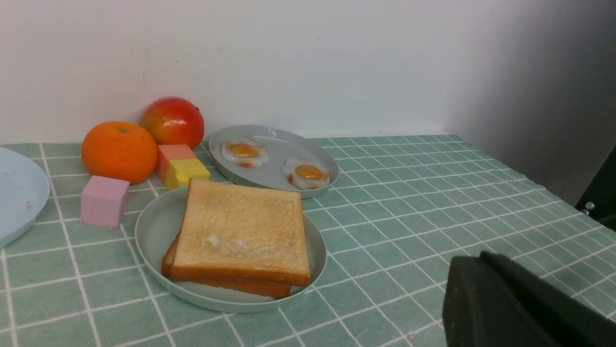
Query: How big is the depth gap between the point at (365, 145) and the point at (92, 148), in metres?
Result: Approx. 0.417 m
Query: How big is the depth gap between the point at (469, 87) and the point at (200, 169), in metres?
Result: Approx. 0.401 m
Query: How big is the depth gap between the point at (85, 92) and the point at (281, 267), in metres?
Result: Approx. 0.126 m
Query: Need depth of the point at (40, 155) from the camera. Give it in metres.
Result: Approx. 0.502 m
